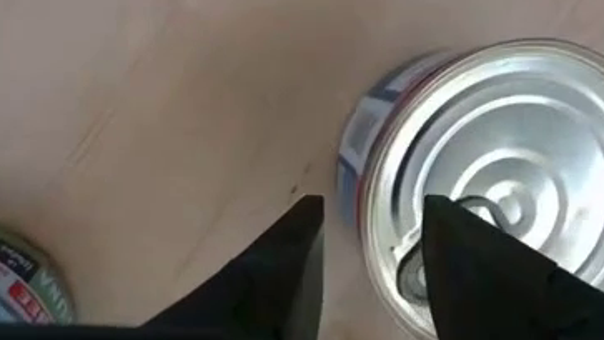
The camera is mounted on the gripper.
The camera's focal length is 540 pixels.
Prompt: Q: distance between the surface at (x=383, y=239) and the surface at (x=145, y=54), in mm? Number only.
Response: 82

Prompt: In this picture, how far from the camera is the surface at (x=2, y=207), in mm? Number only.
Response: 152

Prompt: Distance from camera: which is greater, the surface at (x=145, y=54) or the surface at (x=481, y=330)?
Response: surface at (x=145, y=54)

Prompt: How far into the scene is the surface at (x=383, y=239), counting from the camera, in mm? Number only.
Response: 126

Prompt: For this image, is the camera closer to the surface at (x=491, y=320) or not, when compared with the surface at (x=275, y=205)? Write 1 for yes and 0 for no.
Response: 1

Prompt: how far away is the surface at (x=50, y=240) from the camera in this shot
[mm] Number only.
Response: 157

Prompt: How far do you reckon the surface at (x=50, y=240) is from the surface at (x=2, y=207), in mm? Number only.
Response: 16

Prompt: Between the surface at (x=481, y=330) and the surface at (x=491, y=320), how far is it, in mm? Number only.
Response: 4

